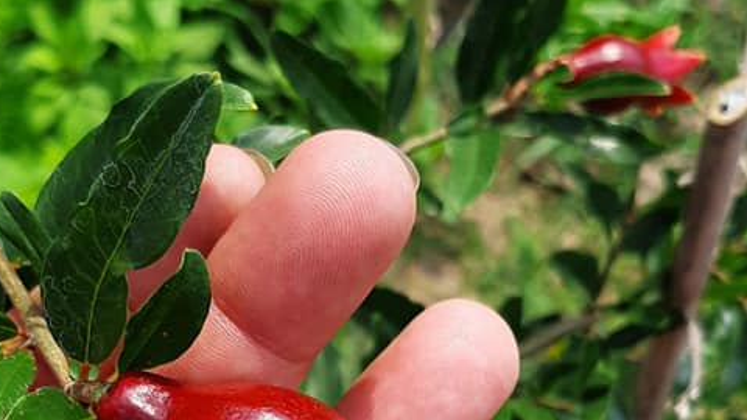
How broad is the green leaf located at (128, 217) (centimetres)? 1.7cm
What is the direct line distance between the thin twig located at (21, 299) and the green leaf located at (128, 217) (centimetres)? 2.6cm
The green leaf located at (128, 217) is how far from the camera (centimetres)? 23.3cm
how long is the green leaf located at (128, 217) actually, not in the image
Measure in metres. 0.037m
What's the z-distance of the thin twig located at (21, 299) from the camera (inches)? 9.9in
